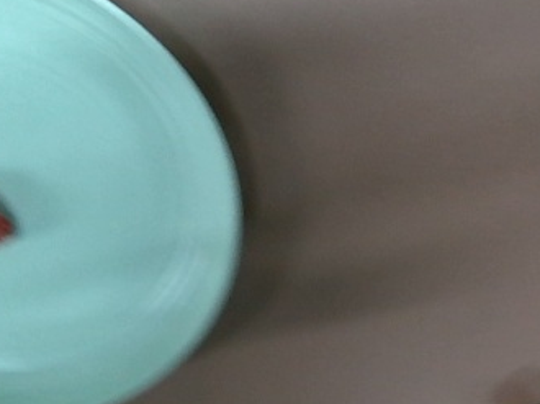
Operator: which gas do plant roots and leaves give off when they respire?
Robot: Carbon dioxide
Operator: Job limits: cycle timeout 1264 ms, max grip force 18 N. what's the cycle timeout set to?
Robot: The cycle timeout is 1264 ms.
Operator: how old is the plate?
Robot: Can't tell the plate's age from a photo.
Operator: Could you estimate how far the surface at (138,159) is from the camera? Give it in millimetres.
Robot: The distance between the camera and the surface at (138,159) comes out to 275 mm.
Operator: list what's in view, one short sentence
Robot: A pale green plate on a brownish-grey surface, a small red thing at the left edge, and a blurry pinkish-brown shape in the bottom right corner.
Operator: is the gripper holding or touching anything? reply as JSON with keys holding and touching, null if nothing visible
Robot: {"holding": null, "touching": null}
